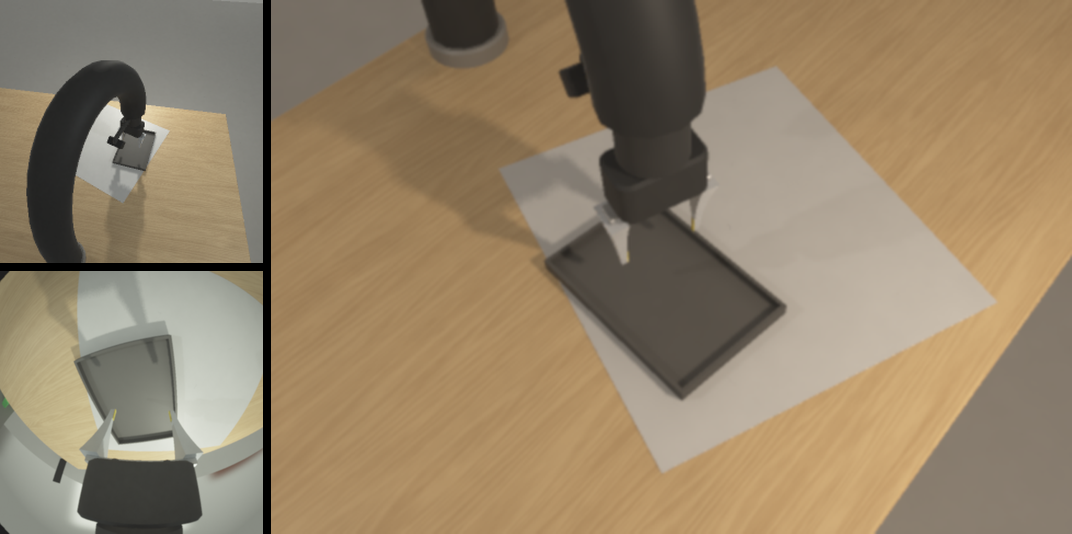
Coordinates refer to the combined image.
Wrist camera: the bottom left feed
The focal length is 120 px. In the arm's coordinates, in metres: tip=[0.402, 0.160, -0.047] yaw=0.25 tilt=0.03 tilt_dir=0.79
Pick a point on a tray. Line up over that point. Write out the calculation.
Tray: at (133, 387)
Spot straight below the gripper: (142, 394)
Gap right in the picture ≈ -0.012 m
Gap up in the picture ≈ 0.011 m
Picture right, in the arm's axes = (cos(yaw), sin(yaw)) = (cos(0.25), sin(0.25)) = (0.969, 0.247)
Picture up, in the arm's axes = (-sin(yaw), cos(yaw)) = (-0.247, 0.969)
Move = gap right × picture right + gap up × picture up = -0.012 × (0.969, 0.247) + 0.011 × (-0.247, 0.969) = (-0.014, 0.008) m
Target = tip + move = (0.402, 0.160) + (-0.014, 0.008) = (0.388, 0.168) m
Length of the move = √((-0.014)² + 0.008²) = 0.016 m
Lined up before moving (within 0.02 m)? 0.016 < 0.02, so yes
